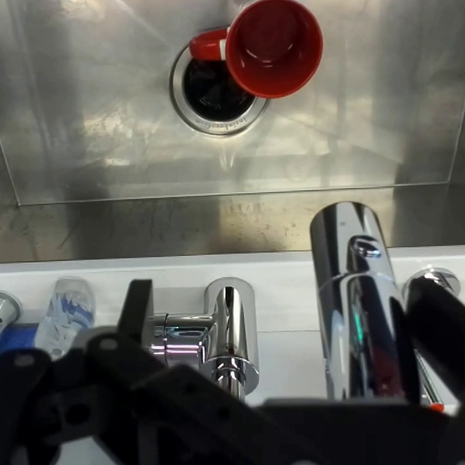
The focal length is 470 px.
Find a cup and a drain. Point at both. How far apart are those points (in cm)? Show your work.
Cup: pixel (269, 44), depth ~ 51.1 cm
Drain: pixel (217, 108), depth ~ 57.6 cm
Gap across the image ~ 7.4 cm
Depth gap = 57.6 - 51.1 = 6.5 cm
Straight-line distance = sqrt(gap across the image**2 + depth gap**2) = sqrt(7.4**2 + 6.5**2) = 9.8 cm
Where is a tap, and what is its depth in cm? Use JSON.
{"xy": [367, 344], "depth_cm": 13.7}
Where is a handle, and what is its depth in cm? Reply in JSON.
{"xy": [206, 46], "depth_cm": 44.5}
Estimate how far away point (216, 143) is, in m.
0.599
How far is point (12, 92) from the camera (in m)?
0.570
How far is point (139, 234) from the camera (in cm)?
55.5
